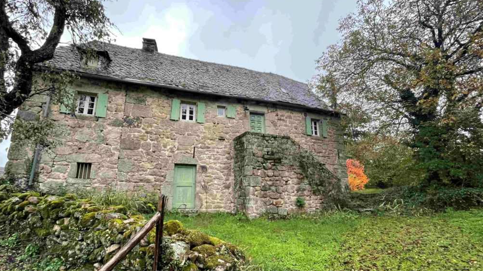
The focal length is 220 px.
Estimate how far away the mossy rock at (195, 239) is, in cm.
319.5
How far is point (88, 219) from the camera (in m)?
3.570
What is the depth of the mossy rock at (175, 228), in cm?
325.8
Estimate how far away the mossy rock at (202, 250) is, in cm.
304.3
